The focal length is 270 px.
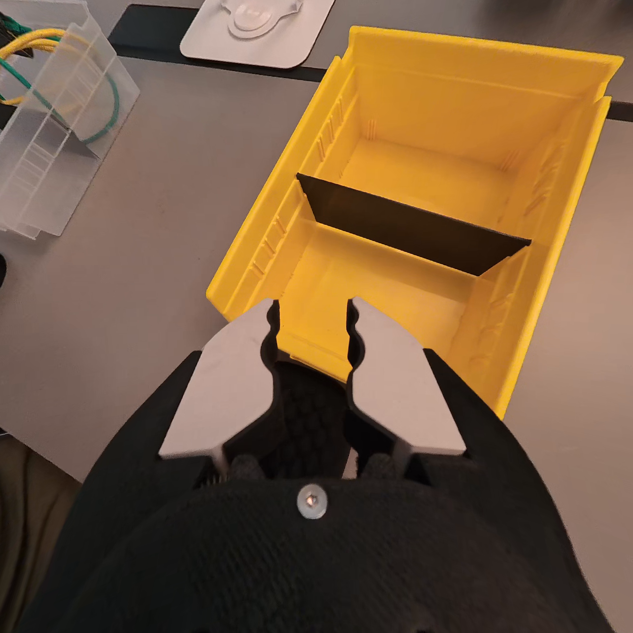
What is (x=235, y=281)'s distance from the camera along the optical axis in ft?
0.73

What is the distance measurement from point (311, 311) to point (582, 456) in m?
0.27

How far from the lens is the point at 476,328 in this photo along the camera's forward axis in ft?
0.73

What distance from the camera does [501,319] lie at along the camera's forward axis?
190 millimetres

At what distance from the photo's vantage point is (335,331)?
28.3cm

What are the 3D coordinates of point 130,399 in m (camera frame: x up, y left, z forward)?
(-0.096, 0.216, 0.308)

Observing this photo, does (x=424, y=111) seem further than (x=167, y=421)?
Yes

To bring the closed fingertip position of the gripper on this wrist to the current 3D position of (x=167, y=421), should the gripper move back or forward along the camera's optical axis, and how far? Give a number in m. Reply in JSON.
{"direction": "back", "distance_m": 0.076}

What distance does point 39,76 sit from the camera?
1.010 ft

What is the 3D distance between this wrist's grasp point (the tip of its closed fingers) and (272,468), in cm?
18.3

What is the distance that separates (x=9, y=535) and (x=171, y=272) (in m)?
0.34

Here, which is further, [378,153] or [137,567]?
[378,153]

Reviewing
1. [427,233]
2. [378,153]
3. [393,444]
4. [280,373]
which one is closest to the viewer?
[393,444]

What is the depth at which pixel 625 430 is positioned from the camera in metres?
0.22

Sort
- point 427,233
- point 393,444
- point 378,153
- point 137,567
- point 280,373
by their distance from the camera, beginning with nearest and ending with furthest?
point 137,567 → point 393,444 → point 427,233 → point 280,373 → point 378,153

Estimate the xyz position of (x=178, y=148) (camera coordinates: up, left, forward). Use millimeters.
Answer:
(243, 200, 385)

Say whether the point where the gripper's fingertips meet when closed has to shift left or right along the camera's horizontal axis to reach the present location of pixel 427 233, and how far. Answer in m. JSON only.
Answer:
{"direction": "right", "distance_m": 0.101}

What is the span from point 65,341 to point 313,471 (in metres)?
0.35

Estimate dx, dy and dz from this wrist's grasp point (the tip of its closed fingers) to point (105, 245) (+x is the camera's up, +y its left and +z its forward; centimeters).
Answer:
(9.2, 29.0, 22.2)

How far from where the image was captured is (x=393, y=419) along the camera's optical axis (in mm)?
70

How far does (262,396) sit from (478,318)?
0.714 feet

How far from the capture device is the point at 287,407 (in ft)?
0.84

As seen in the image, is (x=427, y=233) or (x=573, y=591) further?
(x=427, y=233)

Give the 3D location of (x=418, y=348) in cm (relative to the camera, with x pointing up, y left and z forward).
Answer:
(-1.2, -3.7, 9.5)

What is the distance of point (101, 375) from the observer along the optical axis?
0.32 metres

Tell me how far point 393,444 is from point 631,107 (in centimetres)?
46.6

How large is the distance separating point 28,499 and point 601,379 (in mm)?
621
